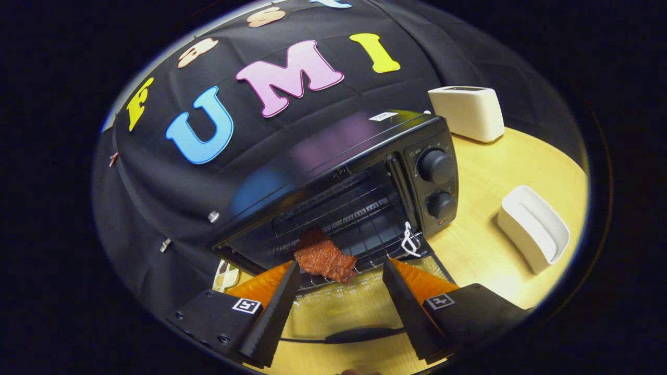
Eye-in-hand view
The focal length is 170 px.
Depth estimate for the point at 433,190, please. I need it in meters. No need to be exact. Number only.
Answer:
0.16
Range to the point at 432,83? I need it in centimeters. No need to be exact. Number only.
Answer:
59
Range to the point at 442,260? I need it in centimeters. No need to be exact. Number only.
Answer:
19
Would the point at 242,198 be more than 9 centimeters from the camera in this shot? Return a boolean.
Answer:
True
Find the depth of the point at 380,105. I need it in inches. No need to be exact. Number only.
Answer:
24
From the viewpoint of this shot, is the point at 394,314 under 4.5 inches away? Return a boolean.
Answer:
False
